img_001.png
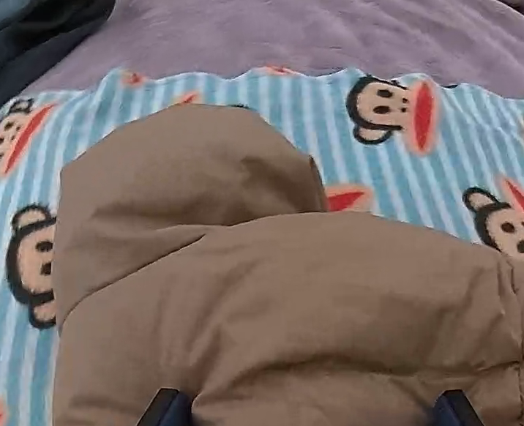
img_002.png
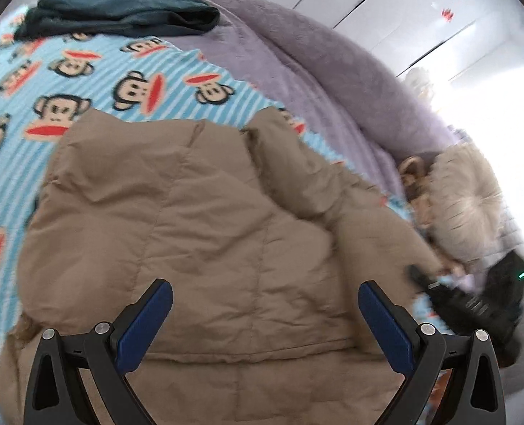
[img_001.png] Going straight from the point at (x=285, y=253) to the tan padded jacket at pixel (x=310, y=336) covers 2.4cm.
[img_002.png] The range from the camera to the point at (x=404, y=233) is 22.8cm.
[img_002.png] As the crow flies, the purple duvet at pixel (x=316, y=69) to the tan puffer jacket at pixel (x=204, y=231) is 57.0cm.
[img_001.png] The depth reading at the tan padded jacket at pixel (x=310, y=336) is 9.7cm.
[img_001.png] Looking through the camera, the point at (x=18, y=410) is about 18.3cm away.
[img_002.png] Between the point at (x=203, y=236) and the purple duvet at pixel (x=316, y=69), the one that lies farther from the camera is the purple duvet at pixel (x=316, y=69).
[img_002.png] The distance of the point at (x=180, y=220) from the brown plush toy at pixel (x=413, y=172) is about 69.3cm.
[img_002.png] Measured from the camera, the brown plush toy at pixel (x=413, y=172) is 57.5cm away.
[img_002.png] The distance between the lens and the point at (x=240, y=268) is 17.4cm.
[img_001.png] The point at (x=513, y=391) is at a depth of 9.0cm.
